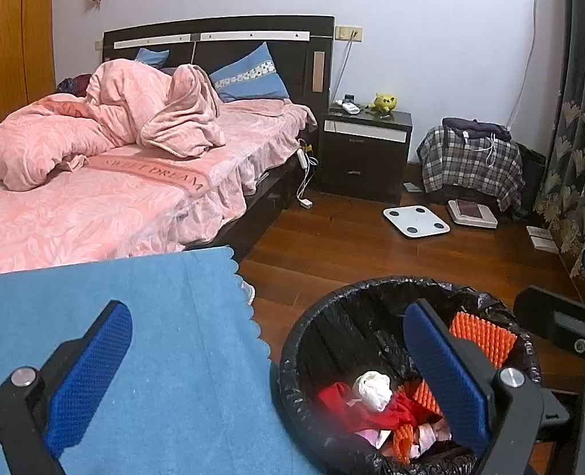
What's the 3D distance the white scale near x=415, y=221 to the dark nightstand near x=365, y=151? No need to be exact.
About 0.5 metres.
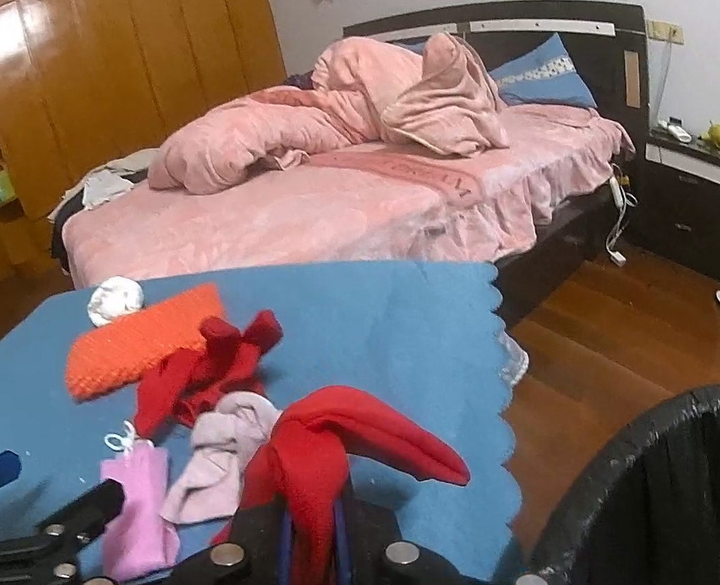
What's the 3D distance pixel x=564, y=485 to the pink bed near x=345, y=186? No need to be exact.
About 0.7 metres.
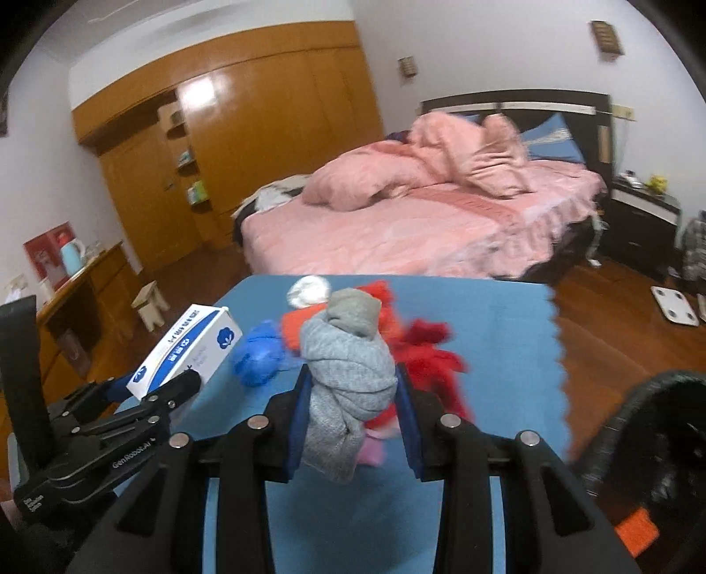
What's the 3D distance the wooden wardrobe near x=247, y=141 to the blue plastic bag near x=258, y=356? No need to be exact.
About 3.0 metres.
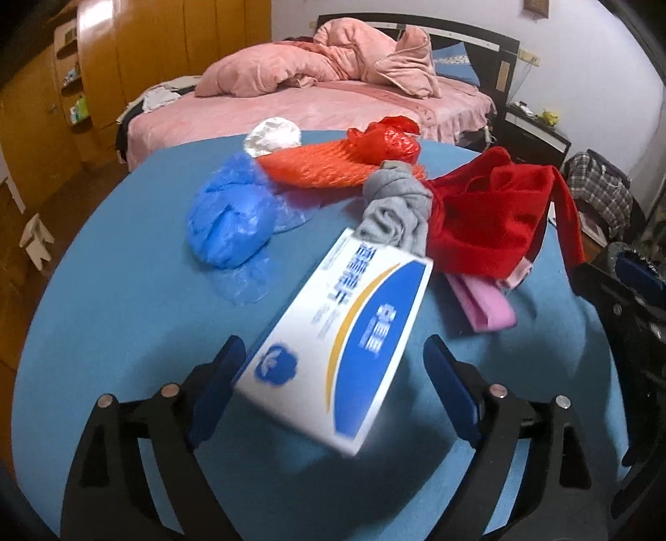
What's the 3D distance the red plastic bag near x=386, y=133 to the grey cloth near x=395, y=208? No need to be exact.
About 0.1 metres.
